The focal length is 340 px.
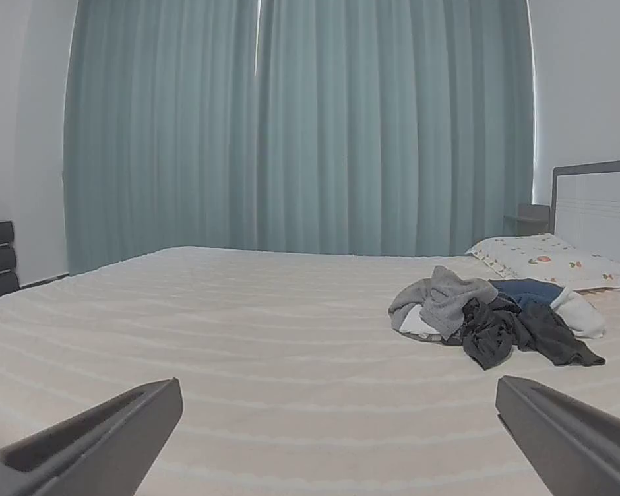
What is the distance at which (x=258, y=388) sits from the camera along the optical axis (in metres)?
0.55

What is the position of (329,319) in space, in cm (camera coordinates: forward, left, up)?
(85.8, -4.8, -18.1)

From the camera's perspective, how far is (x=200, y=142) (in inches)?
81.99

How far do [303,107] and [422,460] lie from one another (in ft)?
6.22

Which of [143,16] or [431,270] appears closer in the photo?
[431,270]

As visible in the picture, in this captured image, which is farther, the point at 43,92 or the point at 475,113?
the point at 43,92

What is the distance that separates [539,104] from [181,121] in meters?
2.21

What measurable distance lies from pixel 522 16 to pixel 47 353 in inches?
102.77

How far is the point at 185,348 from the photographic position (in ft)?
2.23

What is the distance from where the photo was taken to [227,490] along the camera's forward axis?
13.62 inches

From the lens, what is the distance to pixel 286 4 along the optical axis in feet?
5.97

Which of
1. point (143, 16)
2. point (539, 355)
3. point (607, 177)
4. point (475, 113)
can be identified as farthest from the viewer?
point (143, 16)

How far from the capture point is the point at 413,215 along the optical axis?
1.90 metres

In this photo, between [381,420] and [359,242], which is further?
[359,242]

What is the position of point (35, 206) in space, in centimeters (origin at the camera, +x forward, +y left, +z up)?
(214.3, 203.5, 26.7)

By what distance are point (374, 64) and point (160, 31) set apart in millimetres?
1513

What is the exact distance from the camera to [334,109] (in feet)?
6.18

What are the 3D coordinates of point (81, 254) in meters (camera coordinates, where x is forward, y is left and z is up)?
(2.418, 1.788, -0.082)

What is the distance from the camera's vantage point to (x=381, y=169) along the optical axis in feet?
6.21

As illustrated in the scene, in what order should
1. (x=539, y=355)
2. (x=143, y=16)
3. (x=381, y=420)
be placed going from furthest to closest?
(x=143, y=16)
(x=539, y=355)
(x=381, y=420)

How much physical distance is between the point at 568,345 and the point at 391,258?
110.3cm

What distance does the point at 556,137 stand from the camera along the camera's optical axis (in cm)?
142.8

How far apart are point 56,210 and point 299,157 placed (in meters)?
1.97
